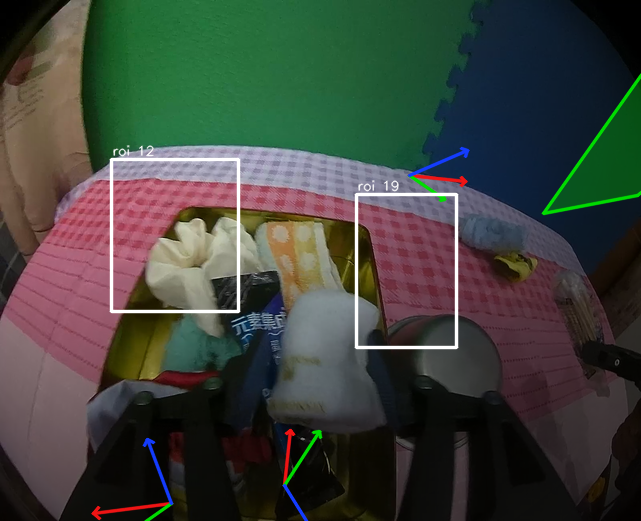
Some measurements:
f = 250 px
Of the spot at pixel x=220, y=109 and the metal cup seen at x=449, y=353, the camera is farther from the spot at pixel x=220, y=109.
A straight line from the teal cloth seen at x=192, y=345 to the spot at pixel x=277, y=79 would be 0.41 m long.
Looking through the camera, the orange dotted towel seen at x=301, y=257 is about 0.19 m away.
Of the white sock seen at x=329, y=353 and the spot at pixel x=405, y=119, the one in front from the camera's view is the white sock seen at x=329, y=353.
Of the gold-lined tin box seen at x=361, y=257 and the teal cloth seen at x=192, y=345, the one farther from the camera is the gold-lined tin box.
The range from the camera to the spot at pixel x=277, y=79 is 0.31 m.
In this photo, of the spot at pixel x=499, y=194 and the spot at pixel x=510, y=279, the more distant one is the spot at pixel x=499, y=194.
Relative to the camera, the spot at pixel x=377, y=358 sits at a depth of 0.10 m.
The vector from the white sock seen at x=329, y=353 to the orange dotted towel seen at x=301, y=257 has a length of 0.09 m.
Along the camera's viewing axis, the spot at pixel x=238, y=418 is 0.07 m out.
